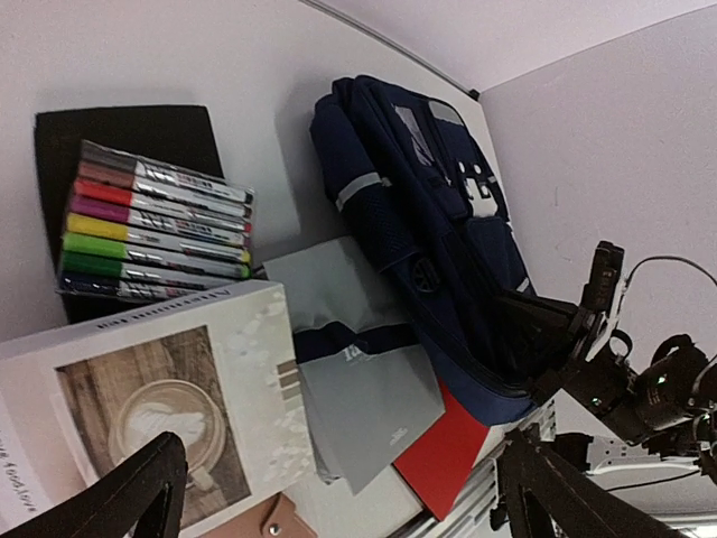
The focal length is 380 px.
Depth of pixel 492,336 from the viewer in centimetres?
33.2
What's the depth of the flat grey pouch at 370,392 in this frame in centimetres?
33.0
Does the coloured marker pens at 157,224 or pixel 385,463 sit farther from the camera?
pixel 385,463
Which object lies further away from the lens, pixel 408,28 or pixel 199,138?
pixel 408,28
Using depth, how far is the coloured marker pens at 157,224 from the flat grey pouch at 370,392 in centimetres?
22.7
